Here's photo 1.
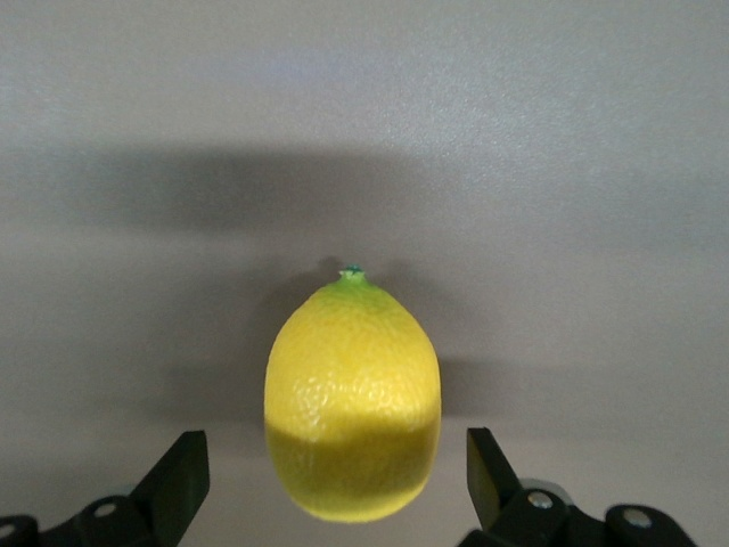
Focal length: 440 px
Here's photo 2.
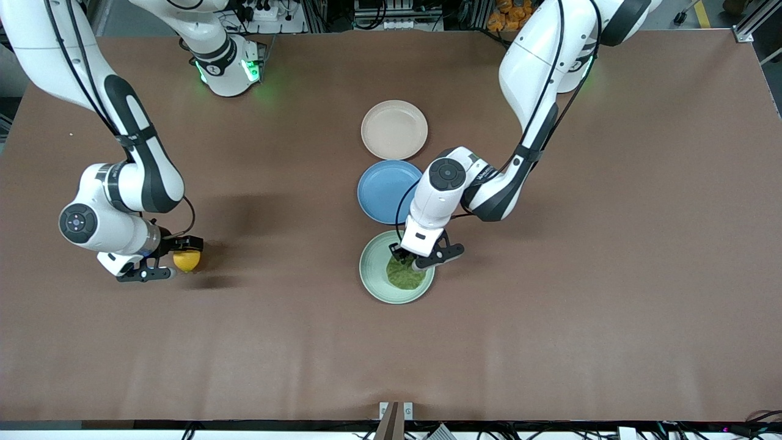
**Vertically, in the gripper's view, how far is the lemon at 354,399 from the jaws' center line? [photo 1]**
Up 3 cm

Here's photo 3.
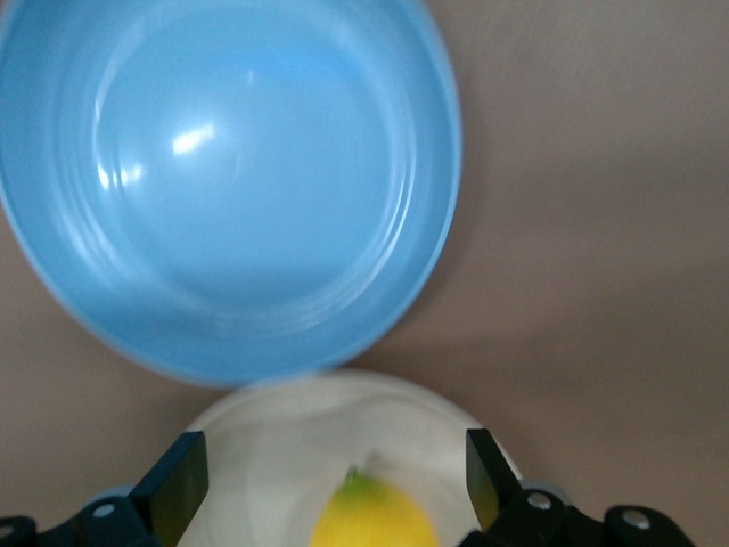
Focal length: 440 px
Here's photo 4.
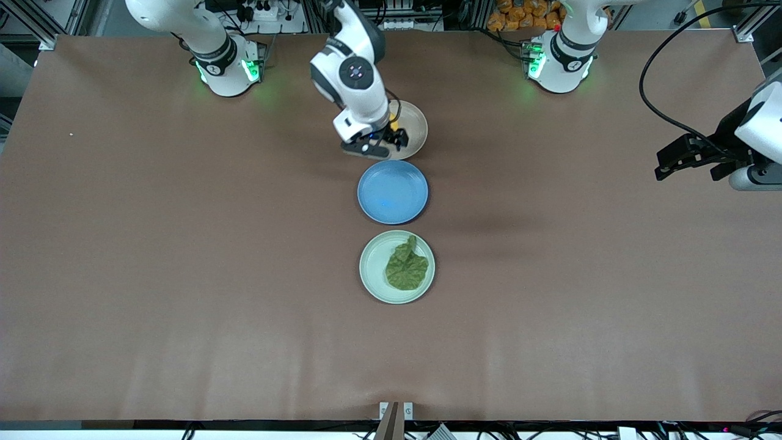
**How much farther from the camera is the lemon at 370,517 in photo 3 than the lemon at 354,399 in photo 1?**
8 cm

